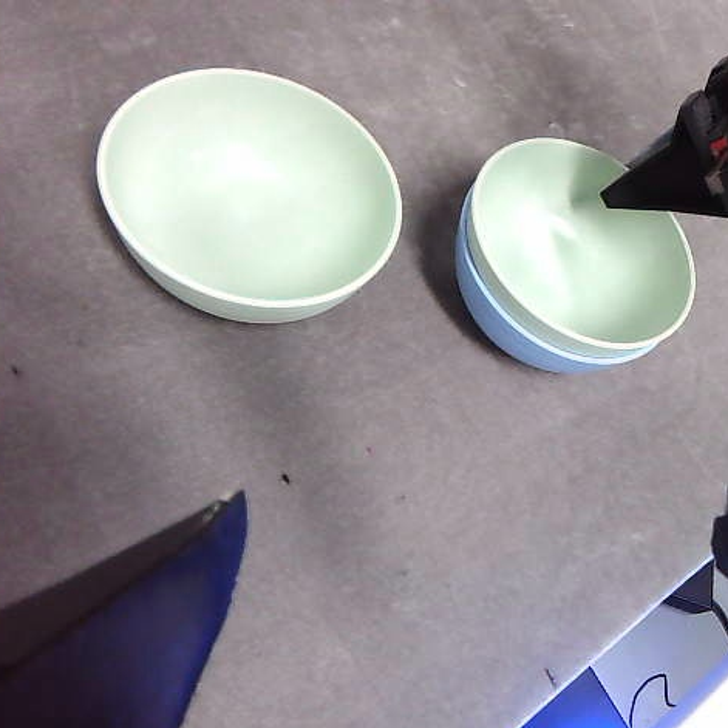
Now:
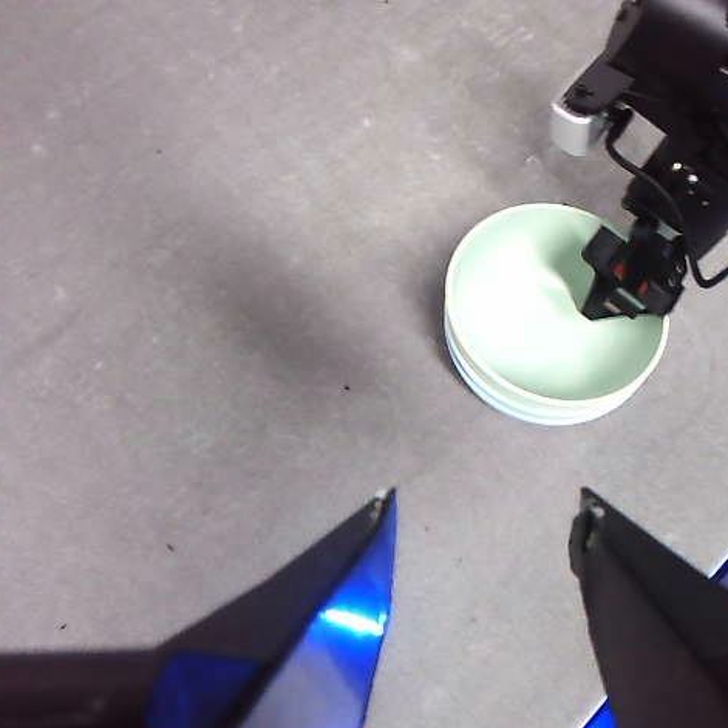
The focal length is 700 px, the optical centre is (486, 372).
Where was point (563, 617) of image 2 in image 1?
[509, 596]
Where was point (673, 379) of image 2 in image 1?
[660, 377]
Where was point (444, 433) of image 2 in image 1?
[412, 351]
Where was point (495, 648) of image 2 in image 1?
[422, 614]
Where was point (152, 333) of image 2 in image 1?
[75, 117]
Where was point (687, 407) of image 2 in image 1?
[670, 408]
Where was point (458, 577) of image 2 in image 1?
[394, 516]
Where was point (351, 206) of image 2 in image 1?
[360, 89]
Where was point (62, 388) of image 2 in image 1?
out of view
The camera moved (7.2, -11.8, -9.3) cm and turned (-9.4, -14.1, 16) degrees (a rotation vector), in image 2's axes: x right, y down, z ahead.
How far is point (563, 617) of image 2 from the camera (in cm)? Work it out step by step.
In image 1: (509, 596)
Lens distortion: small
Without the rotation = (509, 596) rotated by (9.4, 14.1, -16) degrees = (727, 444)
Parallax in y = 444 − 617 = -173 px
Pixels from centre = 444 − 372 = 72 px
Depth = (focal length × move down − pixels from centre × move ahead) ÷ parallax = (700 × (-11.8) − 72 × (-9.3)) ÷ (-173) = (-8260 − (-669.6)) ÷ (-173) = -7590.4 ÷ (-173) = 43.9 cm
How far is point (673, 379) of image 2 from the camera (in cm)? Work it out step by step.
In image 1: (660, 377)
Lens distortion: small
Without the rotation = (660, 377) rotated by (9.4, 14.1, -16) degrees = (839, 177)
Parallax in y = 177 − 379 = -202 px
Pixels from centre = 177 − 372 = -195 px
Depth = (focal length × move down − pixels from centre × move ahead) ÷ parallax = (700 × (-11.8) − (-195) × (-9.3)) ÷ (-202) = (-8260 − 1813.5) ÷ (-202) = -10073.5 ÷ (-202) = 49.9 cm
